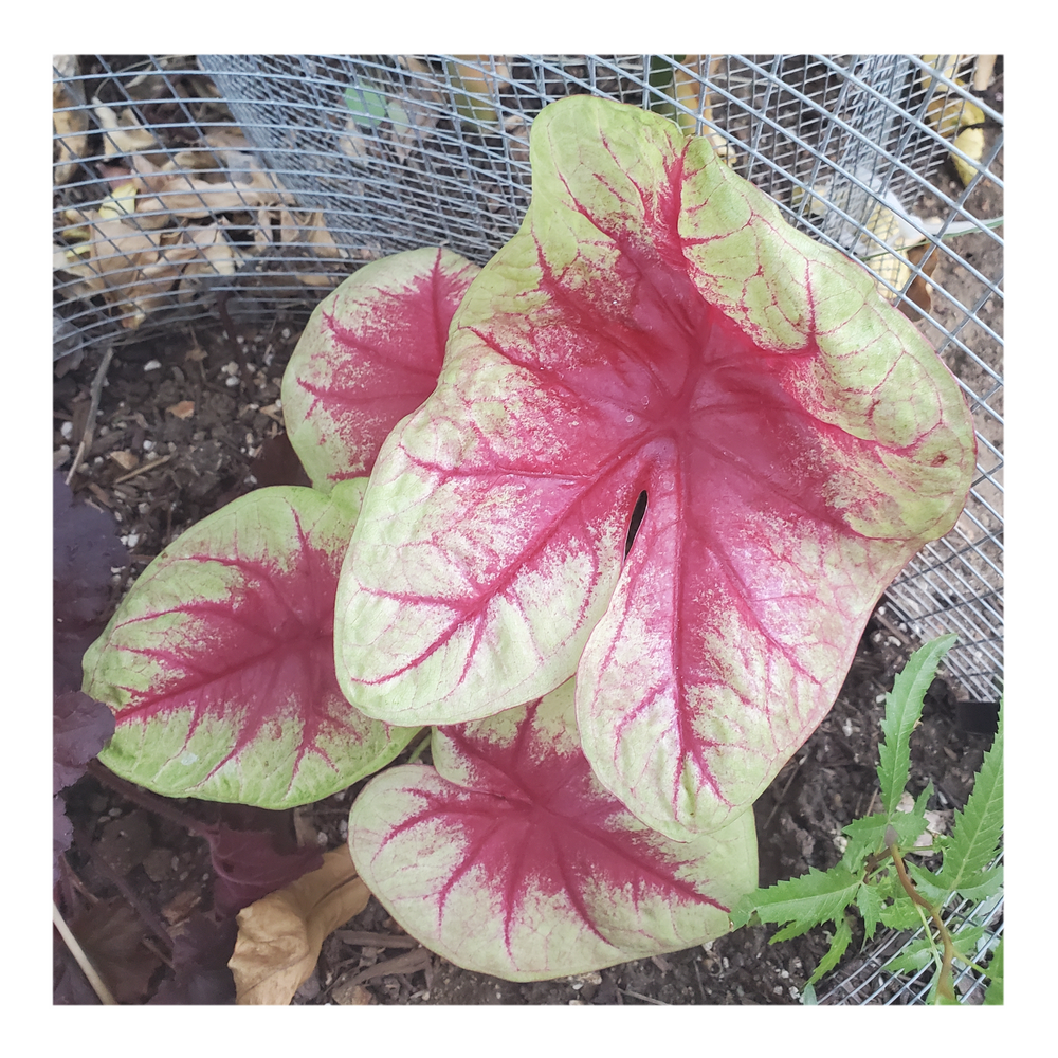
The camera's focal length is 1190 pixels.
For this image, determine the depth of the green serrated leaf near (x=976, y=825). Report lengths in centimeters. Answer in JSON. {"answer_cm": 41.0}
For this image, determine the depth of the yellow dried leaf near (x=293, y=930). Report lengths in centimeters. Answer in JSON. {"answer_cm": 50.1}
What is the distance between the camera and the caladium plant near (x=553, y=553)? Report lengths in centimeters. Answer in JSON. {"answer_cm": 39.3}
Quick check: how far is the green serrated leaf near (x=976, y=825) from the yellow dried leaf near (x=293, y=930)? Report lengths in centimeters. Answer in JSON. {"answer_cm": 27.7}
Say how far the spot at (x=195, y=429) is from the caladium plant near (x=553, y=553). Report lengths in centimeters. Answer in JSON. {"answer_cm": 29.1}
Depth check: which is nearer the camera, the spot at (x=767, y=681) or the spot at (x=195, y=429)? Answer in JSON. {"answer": "spot at (x=767, y=681)"}
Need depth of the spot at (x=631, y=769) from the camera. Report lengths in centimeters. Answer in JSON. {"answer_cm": 38.1}
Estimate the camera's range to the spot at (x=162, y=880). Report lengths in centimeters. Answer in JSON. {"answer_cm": 54.9}
